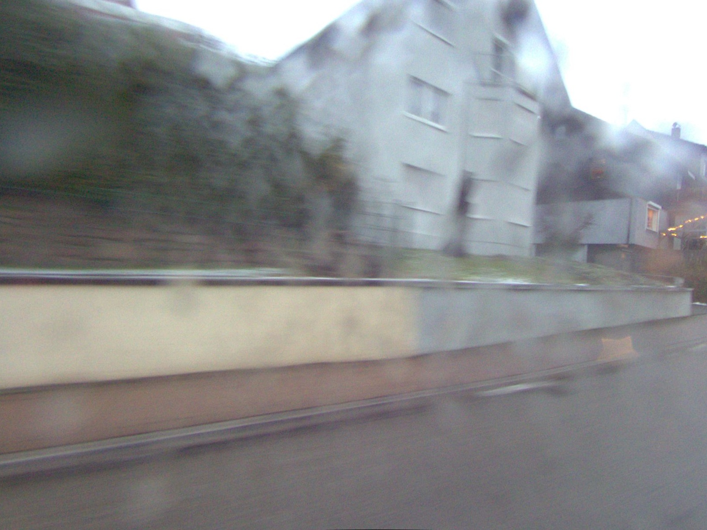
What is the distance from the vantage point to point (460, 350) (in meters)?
7.00

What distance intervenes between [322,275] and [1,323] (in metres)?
3.66

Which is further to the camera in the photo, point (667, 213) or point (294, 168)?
point (667, 213)

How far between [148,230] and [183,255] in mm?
643

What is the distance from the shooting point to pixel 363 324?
6.31 m

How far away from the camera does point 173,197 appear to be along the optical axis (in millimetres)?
7130

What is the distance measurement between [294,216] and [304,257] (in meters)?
3.14

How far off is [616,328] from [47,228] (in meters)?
11.6

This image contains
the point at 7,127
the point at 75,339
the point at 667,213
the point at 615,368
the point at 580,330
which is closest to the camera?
the point at 75,339

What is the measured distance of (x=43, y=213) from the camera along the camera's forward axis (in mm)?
6812

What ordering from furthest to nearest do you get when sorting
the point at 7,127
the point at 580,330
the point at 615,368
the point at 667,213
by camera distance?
the point at 667,213
the point at 580,330
the point at 615,368
the point at 7,127

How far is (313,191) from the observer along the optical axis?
34.9ft

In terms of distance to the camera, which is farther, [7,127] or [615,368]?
[615,368]

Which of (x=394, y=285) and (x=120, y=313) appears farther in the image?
(x=394, y=285)

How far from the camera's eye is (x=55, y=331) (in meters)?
5.03

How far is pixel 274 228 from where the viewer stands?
8.97m

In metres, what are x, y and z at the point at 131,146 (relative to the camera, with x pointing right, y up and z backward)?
(-3.37, 1.74, -6.89)

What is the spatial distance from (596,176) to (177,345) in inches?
941

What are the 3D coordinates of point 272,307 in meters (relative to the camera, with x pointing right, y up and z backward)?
(-1.07, -0.54, -5.88)

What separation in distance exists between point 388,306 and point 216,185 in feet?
11.3

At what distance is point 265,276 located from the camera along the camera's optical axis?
612cm

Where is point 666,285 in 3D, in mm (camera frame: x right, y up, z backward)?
(9670, -593, -12866)

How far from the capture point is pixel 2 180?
6.53 meters
